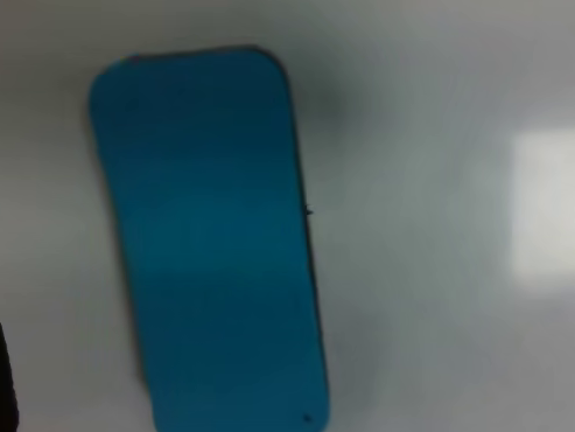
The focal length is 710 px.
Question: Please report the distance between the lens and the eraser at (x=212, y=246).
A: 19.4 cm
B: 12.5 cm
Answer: A

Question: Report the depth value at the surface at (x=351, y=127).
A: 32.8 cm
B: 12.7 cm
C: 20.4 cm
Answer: C

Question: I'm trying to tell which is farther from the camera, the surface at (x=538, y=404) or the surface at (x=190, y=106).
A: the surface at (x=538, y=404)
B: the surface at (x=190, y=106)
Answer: A

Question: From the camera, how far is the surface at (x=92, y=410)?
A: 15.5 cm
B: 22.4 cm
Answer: B

